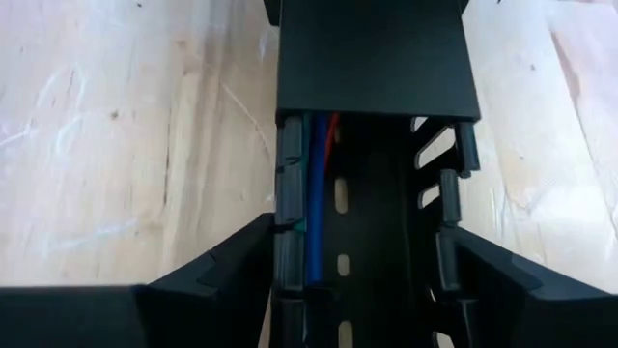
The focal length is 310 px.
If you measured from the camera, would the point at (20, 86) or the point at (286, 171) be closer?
point at (286, 171)
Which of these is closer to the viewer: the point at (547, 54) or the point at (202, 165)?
point at (202, 165)
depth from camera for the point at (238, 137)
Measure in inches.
4.6
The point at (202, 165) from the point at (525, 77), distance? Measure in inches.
5.9
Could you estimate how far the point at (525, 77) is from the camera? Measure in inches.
5.7
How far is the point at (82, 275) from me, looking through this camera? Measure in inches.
3.9
